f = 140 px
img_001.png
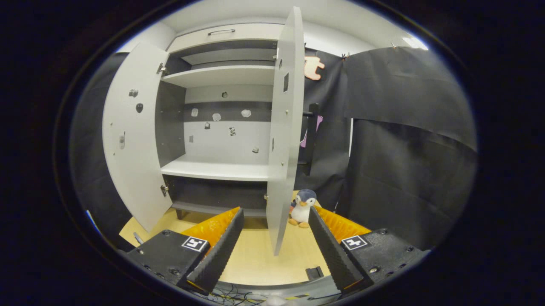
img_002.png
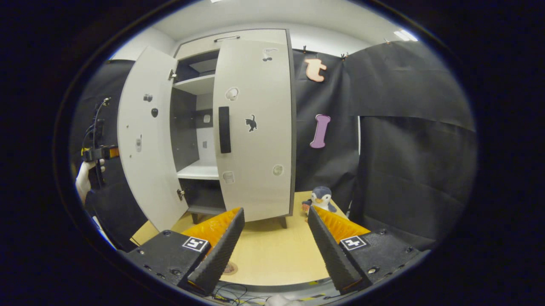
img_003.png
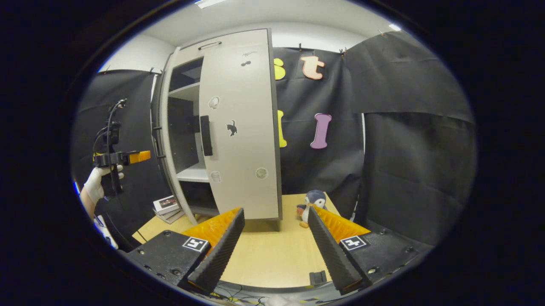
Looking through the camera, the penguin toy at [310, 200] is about 575 millimetres away.
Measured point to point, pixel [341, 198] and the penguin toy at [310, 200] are 669 millimetres apart.
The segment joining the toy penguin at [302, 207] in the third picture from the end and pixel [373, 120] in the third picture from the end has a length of 757 millimetres.
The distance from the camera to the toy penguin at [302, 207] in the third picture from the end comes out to 617 millimetres.
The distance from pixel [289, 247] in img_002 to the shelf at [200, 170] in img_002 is 568 millimetres.
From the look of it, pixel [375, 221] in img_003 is 648 millimetres from the camera.
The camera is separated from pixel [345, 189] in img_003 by 1017 millimetres.
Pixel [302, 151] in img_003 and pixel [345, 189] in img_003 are 541 millimetres apart.
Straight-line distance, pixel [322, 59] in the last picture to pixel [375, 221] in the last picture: 1494 millimetres.
